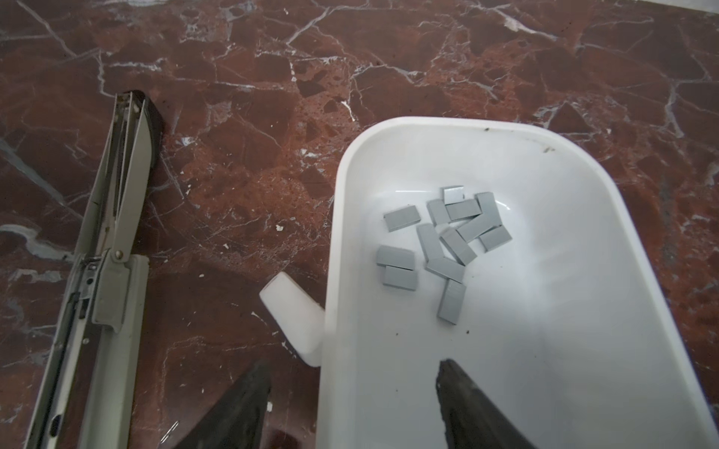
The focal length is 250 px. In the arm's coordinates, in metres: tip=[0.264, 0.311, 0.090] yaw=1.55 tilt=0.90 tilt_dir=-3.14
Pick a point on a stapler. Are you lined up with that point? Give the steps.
Stapler: pixel (116, 272)
Going straight down, the gripper lands at: (351, 362)
Gap right in the picture ≈ -0.155 m
Gap up in the picture ≈ 0.051 m
Picture right, in the arm's axes = (cos(yaw), sin(yaw)) = (cos(1.55), sin(1.55)) = (0.021, 1.000)
Picture up, in the arm's axes = (-sin(yaw), cos(yaw)) = (-1.000, 0.021)
Move = gap right × picture right + gap up × picture up = -0.155 × (0.021, 1.000) + 0.051 × (-1.000, 0.021) = (-0.054, -0.154) m
Goal = tip + move = (0.264, 0.311) + (-0.054, -0.154) = (0.210, 0.157) m
Distance to move = √((-0.054)² + (-0.154)²) = 0.163 m
Lined up (within 0.02 m)? 0.163 ≥ 0.02, so no
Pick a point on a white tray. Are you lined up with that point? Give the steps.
White tray: pixel (583, 311)
Going straight down, the gripper lands at: (351, 362)
Gap right in the picture ≈ 0.146 m
Gap up in the picture ≈ 0.027 m
Picture right, in the arm's axes = (cos(yaw), sin(yaw)) = (cos(1.55), sin(1.55)) = (0.021, 1.000)
Picture up, in the arm's axes = (-sin(yaw), cos(yaw)) = (-1.000, 0.021)
Move = gap right × picture right + gap up × picture up = 0.146 × (0.021, 1.000) + 0.027 × (-1.000, 0.021) = (-0.024, 0.147) m
Goal = tip + move = (0.264, 0.311) + (-0.024, 0.147) = (0.240, 0.458) m
Distance to move = √((-0.024)² + 0.147²) = 0.149 m
Lined up (within 0.02 m)? 0.149 ≥ 0.02, so no
